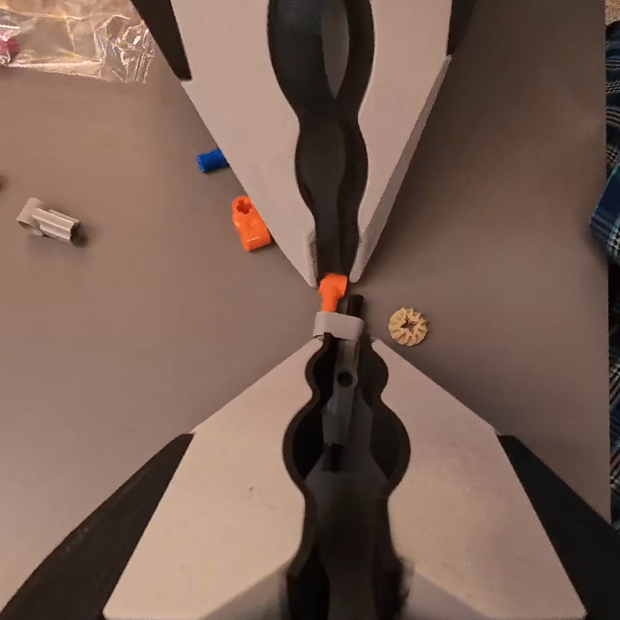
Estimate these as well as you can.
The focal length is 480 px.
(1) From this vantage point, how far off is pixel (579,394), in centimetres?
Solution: 16 centimetres, roughly.
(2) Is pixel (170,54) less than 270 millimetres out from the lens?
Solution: yes
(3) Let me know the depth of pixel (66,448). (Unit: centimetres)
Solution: 13 centimetres.
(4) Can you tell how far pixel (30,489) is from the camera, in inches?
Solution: I'd say 5 inches.
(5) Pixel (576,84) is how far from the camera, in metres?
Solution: 0.21 metres or so.
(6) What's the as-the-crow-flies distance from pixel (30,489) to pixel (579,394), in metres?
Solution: I'd say 0.17 metres.
